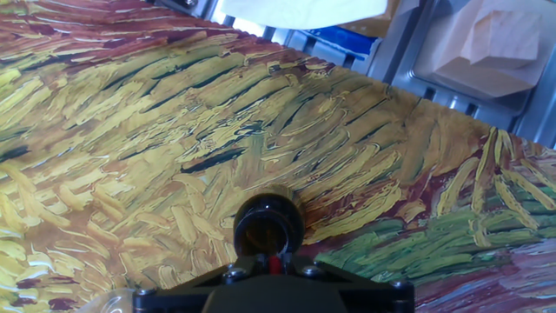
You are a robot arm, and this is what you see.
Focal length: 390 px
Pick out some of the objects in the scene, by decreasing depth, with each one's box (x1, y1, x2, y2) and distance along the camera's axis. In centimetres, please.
1. wooden block: [414, 0, 556, 98], 32.0 cm
2. wooden block: [470, 10, 542, 70], 25.3 cm

